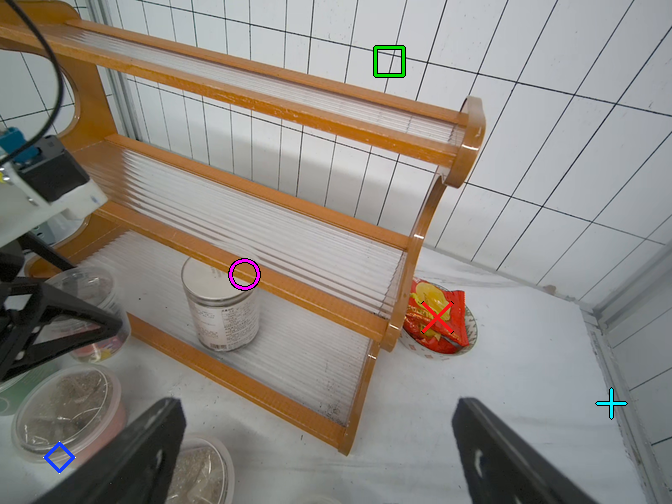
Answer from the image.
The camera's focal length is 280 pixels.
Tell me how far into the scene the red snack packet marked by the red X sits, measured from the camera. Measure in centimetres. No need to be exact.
40
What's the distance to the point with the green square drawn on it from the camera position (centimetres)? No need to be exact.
50
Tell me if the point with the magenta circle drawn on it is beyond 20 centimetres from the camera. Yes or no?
Yes
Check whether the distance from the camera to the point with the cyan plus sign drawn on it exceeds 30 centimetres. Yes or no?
Yes
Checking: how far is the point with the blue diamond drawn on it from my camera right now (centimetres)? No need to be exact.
23
